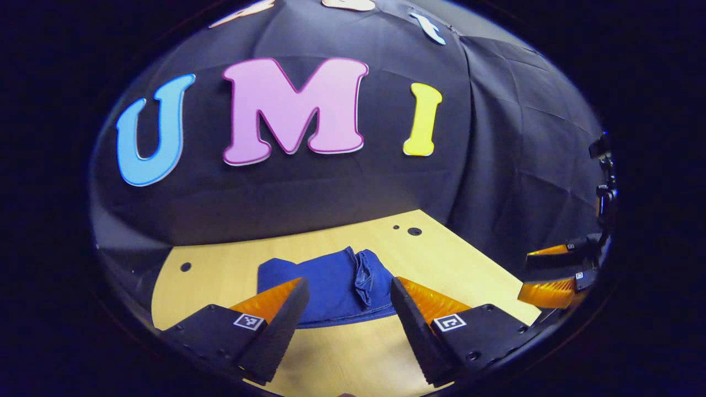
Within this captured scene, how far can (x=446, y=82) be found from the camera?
40.1 centimetres

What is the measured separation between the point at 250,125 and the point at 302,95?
0.437 ft

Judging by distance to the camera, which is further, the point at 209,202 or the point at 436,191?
the point at 436,191

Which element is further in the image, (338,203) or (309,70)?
(338,203)

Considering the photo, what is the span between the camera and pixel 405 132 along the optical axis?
0.456m

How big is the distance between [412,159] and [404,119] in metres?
0.154

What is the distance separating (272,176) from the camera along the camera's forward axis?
406 millimetres

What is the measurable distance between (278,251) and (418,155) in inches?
22.96

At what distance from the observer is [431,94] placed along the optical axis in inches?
16.11

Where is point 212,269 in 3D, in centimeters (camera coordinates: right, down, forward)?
(-46.4, 25.4, 40.1)

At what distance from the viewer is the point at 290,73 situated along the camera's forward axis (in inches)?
9.95

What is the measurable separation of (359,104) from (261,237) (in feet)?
1.786

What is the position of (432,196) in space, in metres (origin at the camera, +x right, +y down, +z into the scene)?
(0.345, -0.029, 0.707)

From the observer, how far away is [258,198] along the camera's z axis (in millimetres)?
433

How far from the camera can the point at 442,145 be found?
55.4cm

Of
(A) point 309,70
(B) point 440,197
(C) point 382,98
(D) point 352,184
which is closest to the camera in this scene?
(A) point 309,70

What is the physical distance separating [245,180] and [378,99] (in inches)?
15.89

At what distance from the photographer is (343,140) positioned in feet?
1.328

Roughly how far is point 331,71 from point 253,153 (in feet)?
0.888

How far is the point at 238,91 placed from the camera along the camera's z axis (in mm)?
231

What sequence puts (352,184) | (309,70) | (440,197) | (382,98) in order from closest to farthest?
(309,70) → (382,98) → (352,184) → (440,197)

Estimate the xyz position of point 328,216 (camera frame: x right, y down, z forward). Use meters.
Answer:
(-0.078, 0.053, 0.562)

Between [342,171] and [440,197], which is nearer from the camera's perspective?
[342,171]
